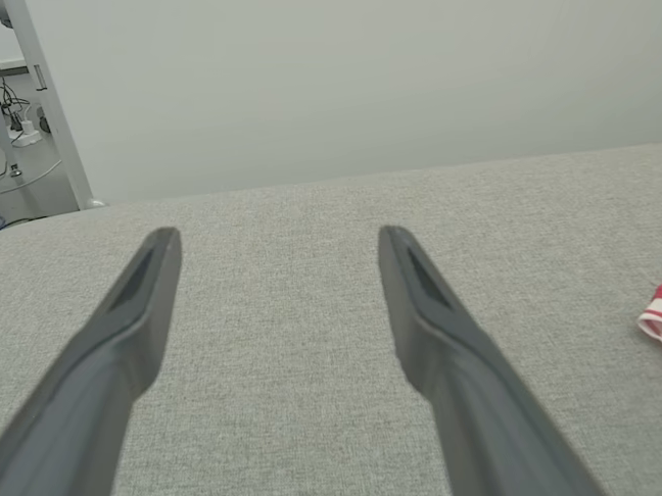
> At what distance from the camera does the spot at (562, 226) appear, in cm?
36.3 cm or so.
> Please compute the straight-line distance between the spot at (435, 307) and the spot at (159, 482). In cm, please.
My estimate is 19.6 cm.
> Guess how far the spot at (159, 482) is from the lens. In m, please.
Around 0.226 m.
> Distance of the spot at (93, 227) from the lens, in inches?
17.1 in from the camera.
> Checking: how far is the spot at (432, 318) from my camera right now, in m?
Its depth is about 0.085 m.
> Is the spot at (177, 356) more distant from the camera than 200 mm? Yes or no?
Yes
